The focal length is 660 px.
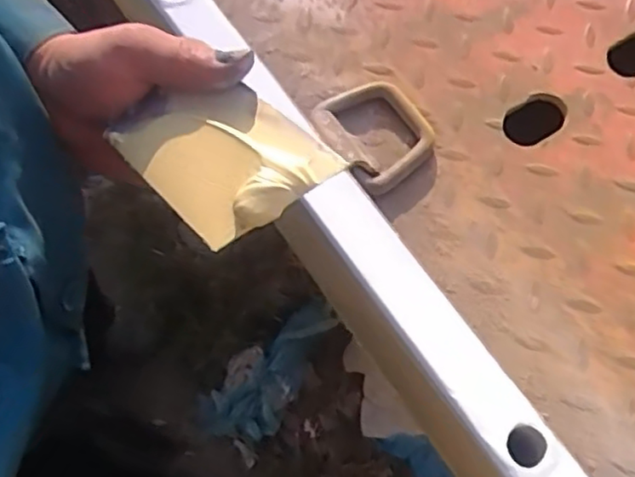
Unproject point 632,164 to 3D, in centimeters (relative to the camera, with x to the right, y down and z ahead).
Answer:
(23.8, -5.6, 49.8)

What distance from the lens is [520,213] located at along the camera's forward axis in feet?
1.571

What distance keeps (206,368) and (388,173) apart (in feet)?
3.525

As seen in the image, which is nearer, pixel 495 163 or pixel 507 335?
pixel 507 335

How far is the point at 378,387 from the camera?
1429 mm

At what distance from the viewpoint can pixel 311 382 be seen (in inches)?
58.01

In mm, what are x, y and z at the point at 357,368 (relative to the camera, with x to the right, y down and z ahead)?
(91, 293, 1489)

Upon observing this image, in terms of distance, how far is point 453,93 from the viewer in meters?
0.520

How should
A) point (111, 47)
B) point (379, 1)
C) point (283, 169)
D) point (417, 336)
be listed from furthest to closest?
point (379, 1)
point (417, 336)
point (111, 47)
point (283, 169)

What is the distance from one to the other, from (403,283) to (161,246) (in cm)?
112.5

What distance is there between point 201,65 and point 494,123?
0.256 meters

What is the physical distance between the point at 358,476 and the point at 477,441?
107.9 cm

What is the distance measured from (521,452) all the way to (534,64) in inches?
12.35

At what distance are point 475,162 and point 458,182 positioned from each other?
0.075 ft

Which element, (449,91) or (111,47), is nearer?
(111,47)

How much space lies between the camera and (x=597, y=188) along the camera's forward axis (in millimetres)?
489

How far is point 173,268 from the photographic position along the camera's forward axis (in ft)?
4.759

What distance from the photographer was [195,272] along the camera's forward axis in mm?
1447

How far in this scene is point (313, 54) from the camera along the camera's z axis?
0.537 m

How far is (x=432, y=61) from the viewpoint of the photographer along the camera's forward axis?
532mm

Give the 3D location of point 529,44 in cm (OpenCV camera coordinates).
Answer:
(17.3, -15.8, 53.8)

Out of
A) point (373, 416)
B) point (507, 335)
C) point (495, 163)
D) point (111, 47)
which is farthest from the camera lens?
point (373, 416)

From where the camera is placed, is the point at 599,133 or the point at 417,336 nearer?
the point at 417,336
